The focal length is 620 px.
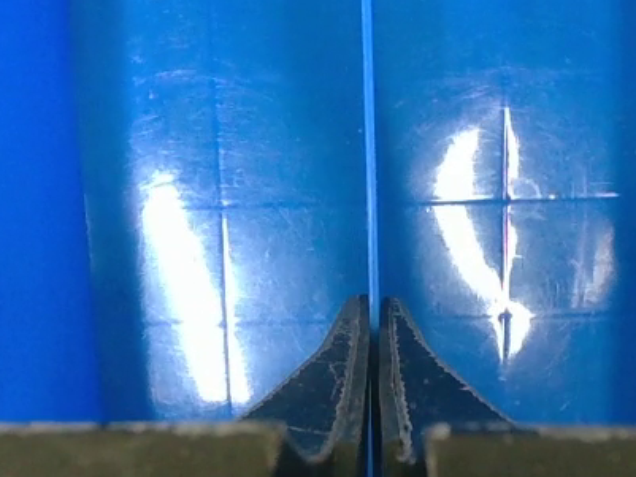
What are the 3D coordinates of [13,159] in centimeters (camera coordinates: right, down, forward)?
(-7.5, -2.0, 16.1)

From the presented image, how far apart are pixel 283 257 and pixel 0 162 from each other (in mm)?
75

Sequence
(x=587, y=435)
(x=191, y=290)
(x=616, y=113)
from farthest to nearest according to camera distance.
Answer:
(x=191, y=290) → (x=616, y=113) → (x=587, y=435)

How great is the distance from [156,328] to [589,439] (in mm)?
170

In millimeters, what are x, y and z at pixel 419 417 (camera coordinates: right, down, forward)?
(13, 23, 78)

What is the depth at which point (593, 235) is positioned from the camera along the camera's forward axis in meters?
0.171

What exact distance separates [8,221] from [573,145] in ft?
0.490

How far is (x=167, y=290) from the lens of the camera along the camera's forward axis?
0.617ft

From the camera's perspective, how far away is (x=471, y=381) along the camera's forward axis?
18.1cm

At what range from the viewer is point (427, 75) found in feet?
0.557

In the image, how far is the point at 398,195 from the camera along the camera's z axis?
0.577ft

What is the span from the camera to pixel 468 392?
0.290 feet

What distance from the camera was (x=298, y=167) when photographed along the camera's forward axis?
178mm

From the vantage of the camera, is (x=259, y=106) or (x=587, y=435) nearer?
(x=587, y=435)

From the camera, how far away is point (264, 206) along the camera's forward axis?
18.1 cm

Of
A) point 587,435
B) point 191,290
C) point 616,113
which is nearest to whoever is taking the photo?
point 587,435

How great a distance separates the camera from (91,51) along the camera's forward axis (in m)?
0.180

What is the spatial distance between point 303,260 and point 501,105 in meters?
0.072

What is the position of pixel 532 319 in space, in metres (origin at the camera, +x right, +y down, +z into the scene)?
(0.063, 0.024, 0.177)

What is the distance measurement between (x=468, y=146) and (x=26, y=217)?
118 millimetres

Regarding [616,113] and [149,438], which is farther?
[616,113]

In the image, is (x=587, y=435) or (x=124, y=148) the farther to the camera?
(x=124, y=148)

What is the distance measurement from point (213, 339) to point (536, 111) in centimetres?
11.5
